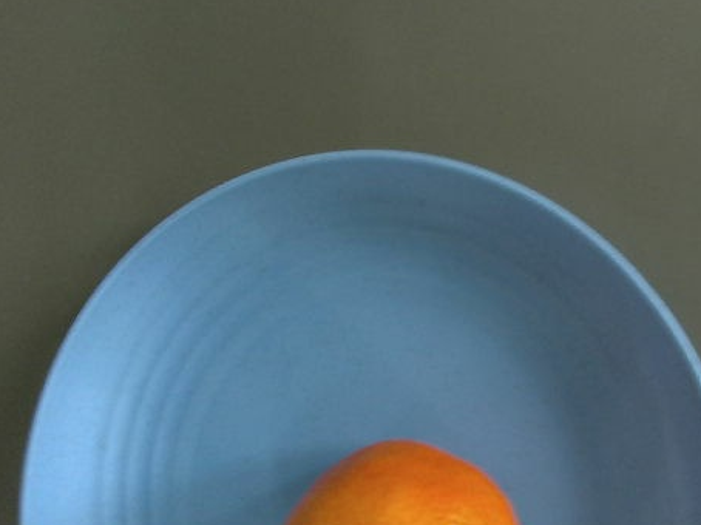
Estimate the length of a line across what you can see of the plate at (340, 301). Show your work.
Actual span ≈ 20.2 cm
Edge pixels: (54, 361), (698, 361)
Apparent span = 698 − 54 = 644 px
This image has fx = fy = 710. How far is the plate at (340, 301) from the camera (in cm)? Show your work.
Depth = focal length × actual span ÷ apparent span = 710 × 20.2 ÷ 644 = 22.3 cm
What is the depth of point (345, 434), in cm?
24.3
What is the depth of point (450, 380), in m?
0.24
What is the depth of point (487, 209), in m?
0.22
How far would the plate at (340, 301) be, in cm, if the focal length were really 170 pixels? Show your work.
Depth = focal length × actual span ÷ apparent span = 170 × 20.2 ÷ 644 = 5.3 cm
